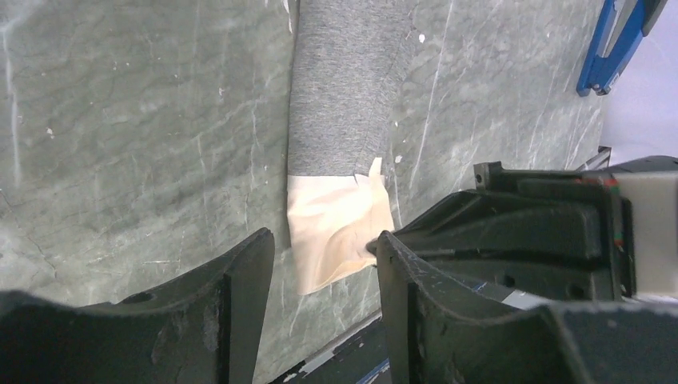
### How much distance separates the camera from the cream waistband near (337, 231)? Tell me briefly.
23.1 cm or so.

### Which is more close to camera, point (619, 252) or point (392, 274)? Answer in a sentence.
Point (392, 274) is in front.

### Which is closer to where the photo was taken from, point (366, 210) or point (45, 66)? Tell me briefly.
Closer: point (45, 66)

